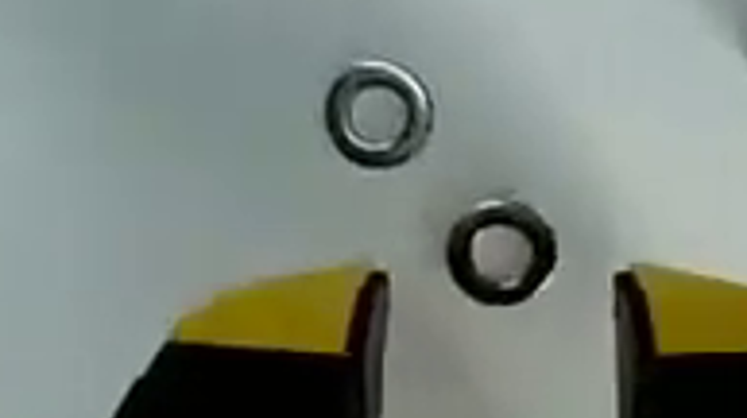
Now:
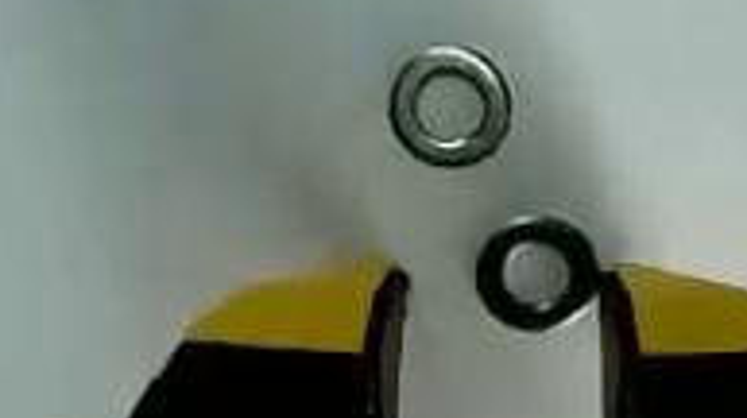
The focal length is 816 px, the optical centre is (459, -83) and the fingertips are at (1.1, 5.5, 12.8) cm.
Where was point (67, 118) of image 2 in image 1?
[51, 175]
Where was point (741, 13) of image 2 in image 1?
out of view
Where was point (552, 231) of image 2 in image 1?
[510, 213]
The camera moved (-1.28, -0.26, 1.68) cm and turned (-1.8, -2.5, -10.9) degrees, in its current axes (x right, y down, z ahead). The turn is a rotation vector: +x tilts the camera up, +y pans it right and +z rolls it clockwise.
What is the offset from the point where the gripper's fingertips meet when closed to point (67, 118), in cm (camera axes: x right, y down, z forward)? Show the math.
Same point in image 1: (51, 175)
Lens distortion: too large to triangulate
Depth by eye ≈ 13.3 cm
Right of the camera ≈ -7.1 cm
Down from the camera ≈ 3.7 cm
From the fingertips = (right, down, depth) - fingertips = (-7.1, 3.7, 13.3) - (1.1, 5.5, 12.8) = (-8.2, -1.8, 0.5) cm
Between the fingers? no
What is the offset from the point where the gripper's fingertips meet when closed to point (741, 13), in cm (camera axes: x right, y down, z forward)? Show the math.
Same point in image 1: out of view, so can't triangulate
Depth by eye ≈ 13.3 cm
Right of the camera ≈ 4.8 cm
Down from the camera ≈ 1.6 cm
From the fingertips = (right, down, depth) - fingertips = (4.8, 1.6, 13.3) - (1.1, 5.5, 12.8) = (3.7, -3.9, 0.5) cm
Between the fingers? no
